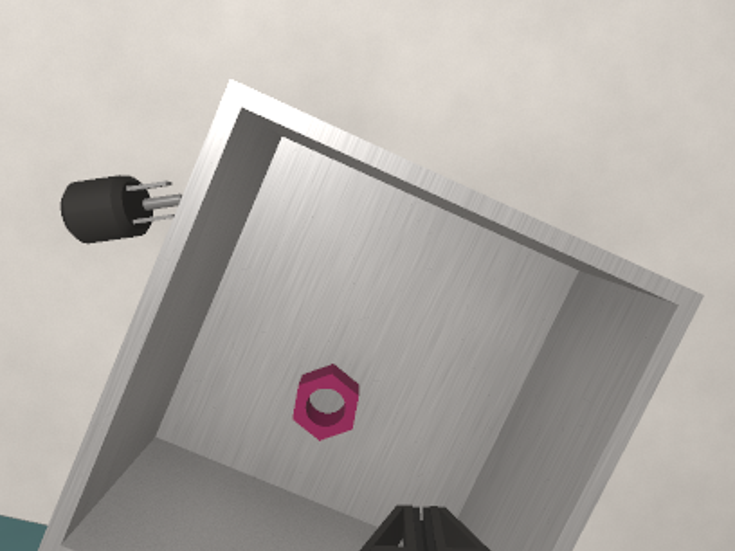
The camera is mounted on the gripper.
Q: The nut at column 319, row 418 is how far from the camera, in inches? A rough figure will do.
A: I'd estimate 9 inches.
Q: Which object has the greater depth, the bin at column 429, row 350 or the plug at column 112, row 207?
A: I'd go with the bin.
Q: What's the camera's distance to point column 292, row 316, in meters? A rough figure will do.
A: 0.23 meters or so.
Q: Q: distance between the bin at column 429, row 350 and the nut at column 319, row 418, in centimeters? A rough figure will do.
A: approx 6 centimeters
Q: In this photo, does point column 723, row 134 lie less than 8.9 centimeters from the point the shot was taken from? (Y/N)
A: N
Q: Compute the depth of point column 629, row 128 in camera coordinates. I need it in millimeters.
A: I'd estimate 217 millimeters.
